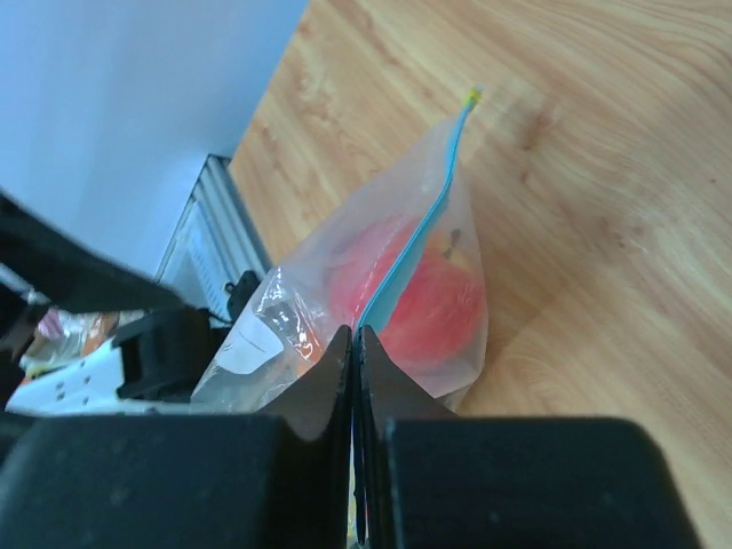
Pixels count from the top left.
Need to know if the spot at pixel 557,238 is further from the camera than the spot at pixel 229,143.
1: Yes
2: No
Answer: 2
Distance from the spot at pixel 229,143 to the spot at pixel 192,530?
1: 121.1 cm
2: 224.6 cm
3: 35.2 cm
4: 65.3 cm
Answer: 4
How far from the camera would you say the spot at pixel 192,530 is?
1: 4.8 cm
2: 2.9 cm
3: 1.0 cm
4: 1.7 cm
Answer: 2
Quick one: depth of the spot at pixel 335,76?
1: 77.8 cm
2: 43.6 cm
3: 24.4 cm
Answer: 2
